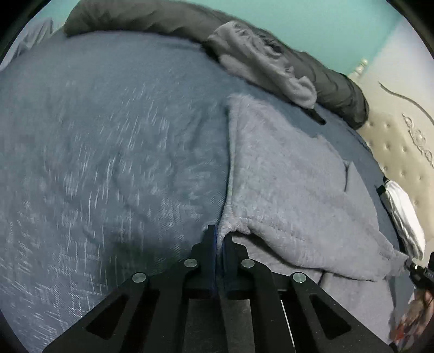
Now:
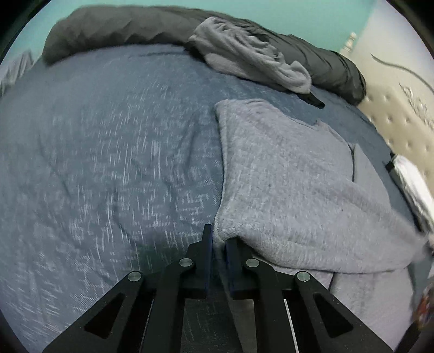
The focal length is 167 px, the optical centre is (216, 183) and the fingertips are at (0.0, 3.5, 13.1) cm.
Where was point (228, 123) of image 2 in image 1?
[240, 116]
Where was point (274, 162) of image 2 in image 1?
[278, 160]
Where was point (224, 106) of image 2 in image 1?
[237, 100]
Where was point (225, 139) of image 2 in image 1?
[234, 131]
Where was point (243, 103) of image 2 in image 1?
[253, 102]
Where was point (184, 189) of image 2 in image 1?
[186, 165]
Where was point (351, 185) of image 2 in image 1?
[342, 194]
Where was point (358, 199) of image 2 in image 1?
[348, 208]
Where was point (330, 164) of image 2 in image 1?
[326, 173]
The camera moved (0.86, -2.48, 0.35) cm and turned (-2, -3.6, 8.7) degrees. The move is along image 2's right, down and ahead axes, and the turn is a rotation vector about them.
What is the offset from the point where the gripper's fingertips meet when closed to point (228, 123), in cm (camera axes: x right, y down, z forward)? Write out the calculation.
Same point in image 1: (240, 116)
Lens distortion: too large to triangulate
Estimated depth ≈ 19.5 cm
Right of the camera ≈ 1.5 cm
Down from the camera ≈ -7.4 cm
From the fingertips = (right, down, depth) − fingertips = (1.5, -7.4, 19.5) − (0.0, 3.5, 13.1) = (1.5, -10.9, 6.4) cm
Would closing now pinch that exact spot? no
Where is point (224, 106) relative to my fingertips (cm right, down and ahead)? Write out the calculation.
Same point in image 1: (237, 100)
Lens distortion: too large to triangulate
Estimated depth ≈ 21.4 cm
Right of the camera ≈ 1.1 cm
Down from the camera ≈ -10.7 cm
From the fingertips = (right, down, depth) − fingertips = (1.1, -10.7, 21.4) − (0.0, 3.5, 13.1) = (1.1, -14.2, 8.3) cm
Would closing now pinch that exact spot? no
